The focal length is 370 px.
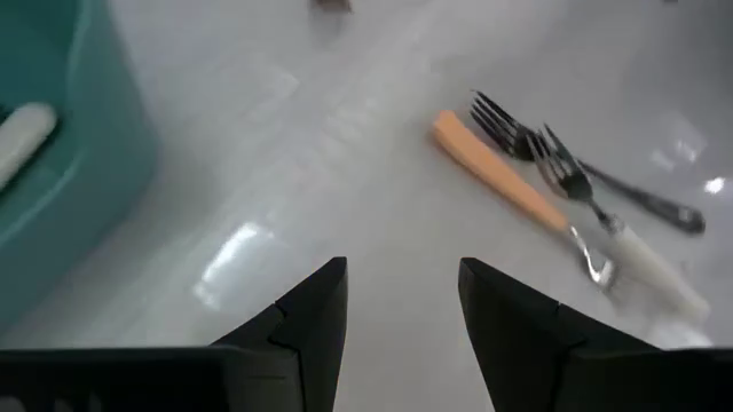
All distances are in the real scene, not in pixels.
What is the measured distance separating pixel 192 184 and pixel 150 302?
0.225 feet

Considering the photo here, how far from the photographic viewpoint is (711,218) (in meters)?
0.299

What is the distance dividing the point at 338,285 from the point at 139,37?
0.760 ft

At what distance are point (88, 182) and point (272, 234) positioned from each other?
0.315 feet

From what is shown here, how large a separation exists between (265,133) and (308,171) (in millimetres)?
36

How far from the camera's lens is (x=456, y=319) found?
0.232 meters

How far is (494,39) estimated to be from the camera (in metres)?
0.292

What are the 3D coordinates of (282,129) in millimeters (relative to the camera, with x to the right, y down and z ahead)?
(-55, -51, 235)

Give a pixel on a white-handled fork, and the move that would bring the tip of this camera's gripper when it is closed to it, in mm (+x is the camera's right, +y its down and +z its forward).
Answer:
(23, 136), offset (-183, -56, 74)

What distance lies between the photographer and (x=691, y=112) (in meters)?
0.325

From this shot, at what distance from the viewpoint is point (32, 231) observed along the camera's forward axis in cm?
12.9

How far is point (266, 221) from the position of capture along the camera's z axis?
0.222m

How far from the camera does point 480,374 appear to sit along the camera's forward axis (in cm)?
22.7

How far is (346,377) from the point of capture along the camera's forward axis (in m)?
0.209

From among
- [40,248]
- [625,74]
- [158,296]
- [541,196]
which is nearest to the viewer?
[40,248]

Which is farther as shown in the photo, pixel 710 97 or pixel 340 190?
pixel 710 97

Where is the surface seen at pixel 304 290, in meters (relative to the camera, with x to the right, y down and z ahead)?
(-0.015, 0.018, 0.082)

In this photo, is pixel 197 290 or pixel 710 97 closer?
pixel 197 290
